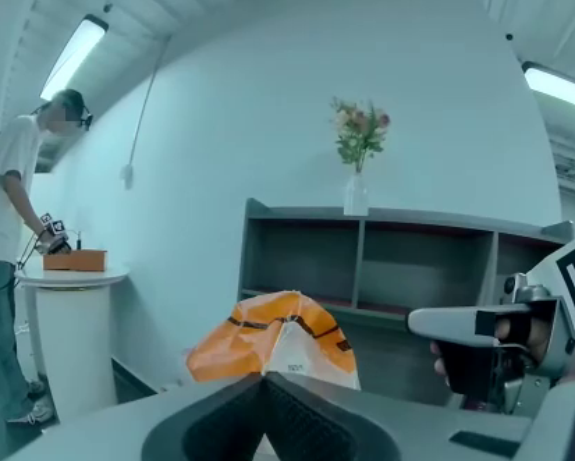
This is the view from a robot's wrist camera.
(1) please estimate depth for the pack @ [293, 343]
Round it.
Solution: Close to 12 centimetres.
(2) Length of the straight line joining pixel [92, 341] and the pack @ [293, 343]? Round it.
Solution: 94 centimetres or so.
(3) how far away is pixel [286, 275] from pixel [339, 237]
Round it.
Solution: It's about 20 centimetres.
(4) How long would a straight line from pixel [208, 134] to pixel [146, 183] be? Round it.
Solution: Roughly 47 centimetres.
(5) How far away from the viewer does pixel [286, 275] sit? Round it.
Solution: Its depth is about 65 centimetres.
